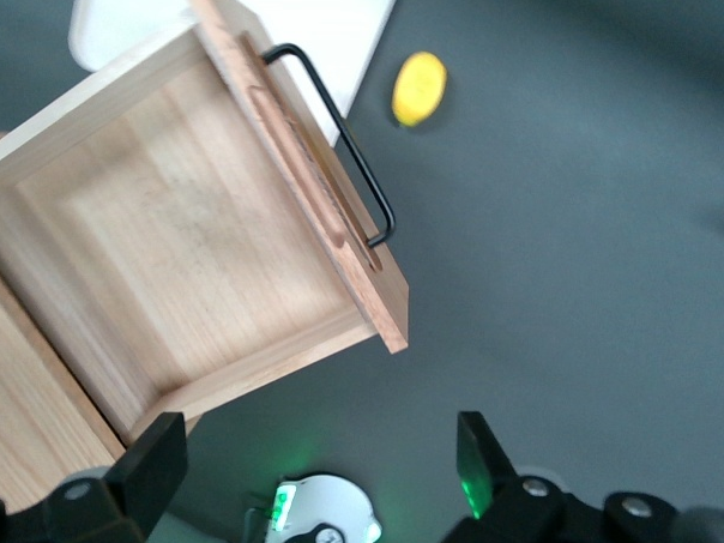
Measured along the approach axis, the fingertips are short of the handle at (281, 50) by 221 millimeters.
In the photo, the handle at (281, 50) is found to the left of the gripper.
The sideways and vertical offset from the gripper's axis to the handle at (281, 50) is 41 millimeters left and 187 millimeters up.
